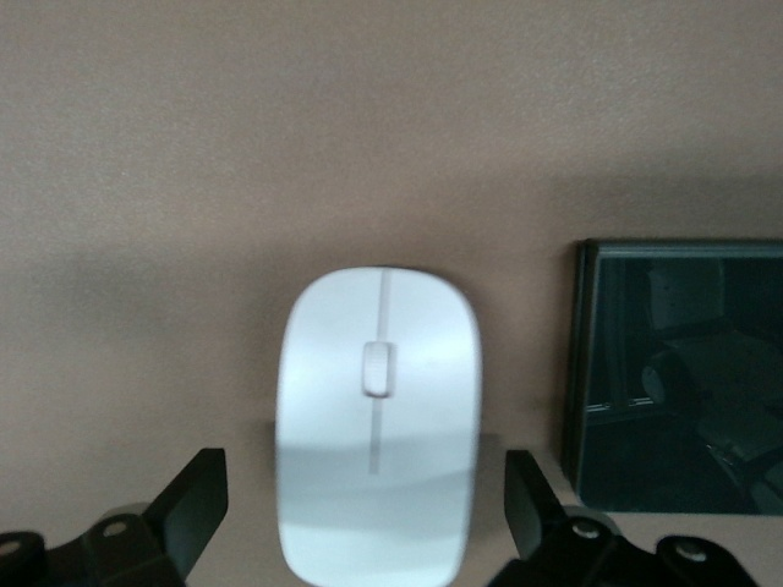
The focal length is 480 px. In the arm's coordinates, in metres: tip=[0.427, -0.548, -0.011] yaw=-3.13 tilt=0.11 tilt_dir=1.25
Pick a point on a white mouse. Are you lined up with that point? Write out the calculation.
White mouse: at (376, 415)
Spot straight below the gripper: (365, 477)
Gap right in the picture: about 0.007 m
Gap up in the picture: about 0.038 m
Picture right, in the arm's axes = (cos(yaw), sin(yaw)) = (cos(-3.13), sin(-3.13)) = (-1.000, -0.012)
Picture up, in the arm's axes = (-sin(yaw), cos(yaw)) = (0.012, -1.000)
Move = gap right * picture right + gap up * picture up = 0.007 * (-1.000, -0.012) + 0.038 * (0.012, -1.000) = (-0.007, -0.038) m
New position = tip + move = (0.427, -0.548) + (-0.007, -0.038) = (0.420, -0.586) m
Distance to move = sqrt((-0.007)^2 + (-0.038)^2) = 0.039 m
Lined up (within 0.02 m)? 0.039 >= 0.02, so no
